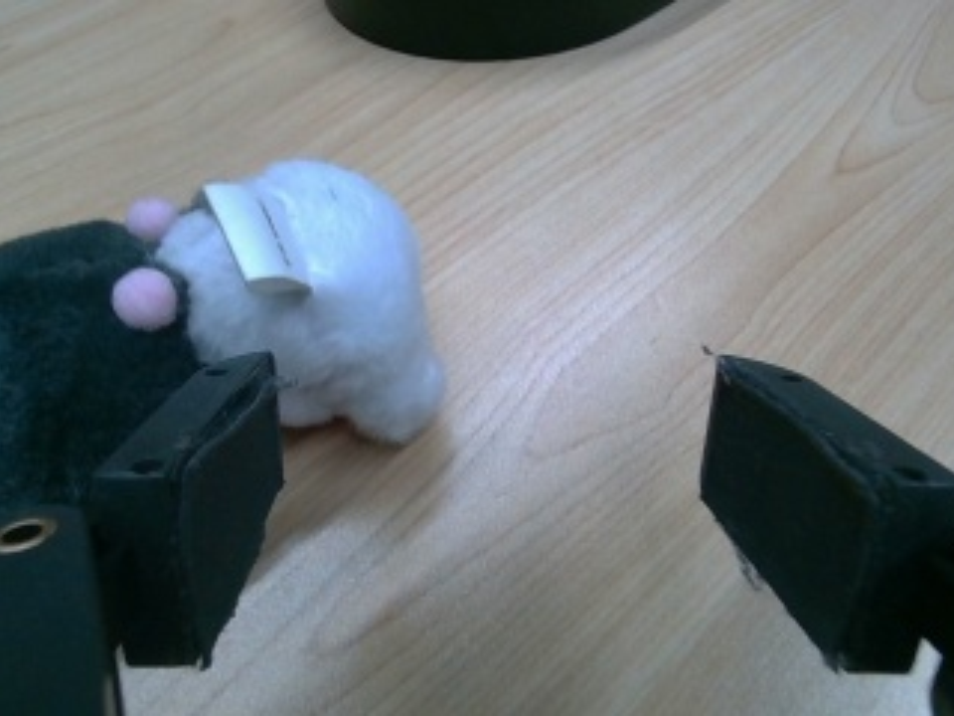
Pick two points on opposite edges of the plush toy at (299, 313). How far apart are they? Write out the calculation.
Physical size ≈ 4.2 cm
Endpoints: (196, 342), (420, 280)
Size in pixels = √((420 − 196)² + (342 − 280)²) = 232 px
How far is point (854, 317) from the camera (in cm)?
15.5
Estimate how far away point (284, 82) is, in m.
0.23
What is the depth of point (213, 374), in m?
0.10
